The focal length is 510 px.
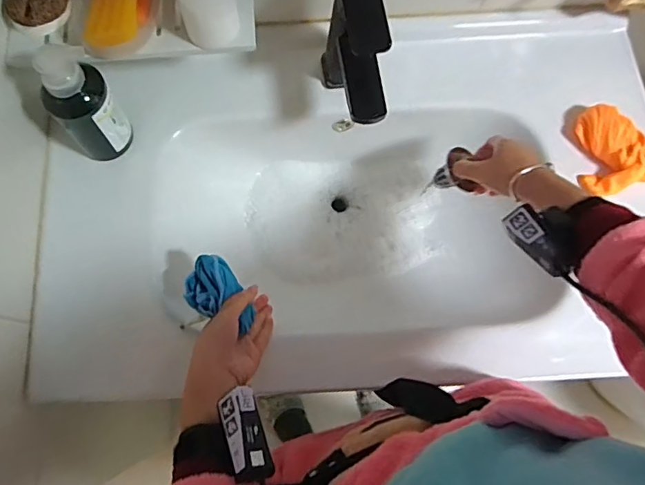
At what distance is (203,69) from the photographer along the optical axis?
682mm

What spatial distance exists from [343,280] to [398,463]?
38.7 centimetres

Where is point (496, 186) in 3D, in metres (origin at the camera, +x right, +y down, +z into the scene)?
(0.191, -0.064, 0.595)

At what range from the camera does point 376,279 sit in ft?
2.487

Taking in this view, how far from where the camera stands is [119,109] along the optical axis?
607 mm

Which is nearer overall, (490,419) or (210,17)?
(490,419)

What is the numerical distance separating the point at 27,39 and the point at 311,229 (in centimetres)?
45.1

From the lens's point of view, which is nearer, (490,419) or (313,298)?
(490,419)

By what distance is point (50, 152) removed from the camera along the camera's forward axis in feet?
2.039

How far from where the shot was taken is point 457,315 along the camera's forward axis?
2.415 feet

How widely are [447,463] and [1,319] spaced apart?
0.466 meters

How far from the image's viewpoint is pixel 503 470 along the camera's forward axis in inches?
12.45

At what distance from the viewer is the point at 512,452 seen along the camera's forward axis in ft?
1.120

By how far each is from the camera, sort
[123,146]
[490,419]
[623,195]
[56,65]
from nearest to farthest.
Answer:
[490,419] < [56,65] < [123,146] < [623,195]

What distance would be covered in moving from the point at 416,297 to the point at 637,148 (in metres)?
0.324

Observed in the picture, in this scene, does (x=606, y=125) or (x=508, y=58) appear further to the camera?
(x=508, y=58)

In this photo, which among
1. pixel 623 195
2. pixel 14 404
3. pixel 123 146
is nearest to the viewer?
pixel 14 404

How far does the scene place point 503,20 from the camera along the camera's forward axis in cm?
73.2

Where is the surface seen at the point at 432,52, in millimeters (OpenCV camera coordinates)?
(159, -280, 754)

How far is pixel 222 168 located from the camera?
72.9 centimetres

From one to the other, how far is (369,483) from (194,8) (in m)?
0.447

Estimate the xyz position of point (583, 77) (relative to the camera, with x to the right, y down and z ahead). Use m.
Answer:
(0.353, -0.228, 0.730)

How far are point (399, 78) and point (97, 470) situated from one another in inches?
32.70
